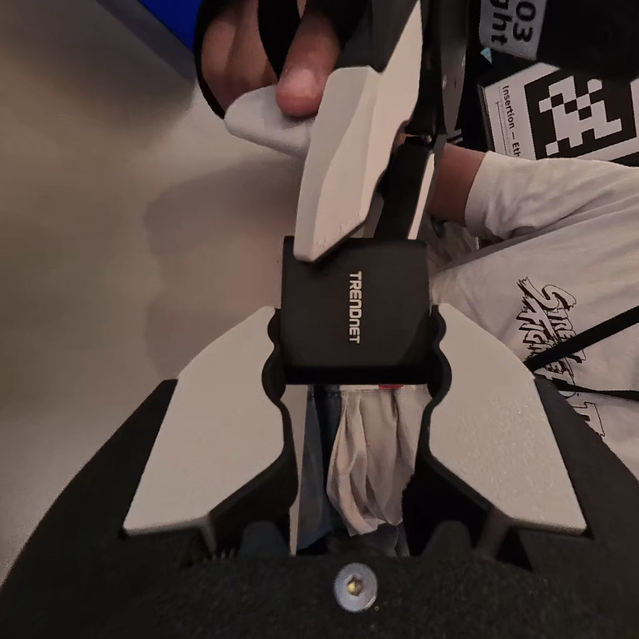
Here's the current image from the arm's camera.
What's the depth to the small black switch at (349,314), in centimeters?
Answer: Looks like 12.0 cm.
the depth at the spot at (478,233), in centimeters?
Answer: Looks like 45.2 cm.
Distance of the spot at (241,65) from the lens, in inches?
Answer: Around 6.5 in.
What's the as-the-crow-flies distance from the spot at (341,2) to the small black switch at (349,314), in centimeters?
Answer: My estimate is 9.5 cm.
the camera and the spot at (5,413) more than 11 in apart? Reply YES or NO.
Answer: NO
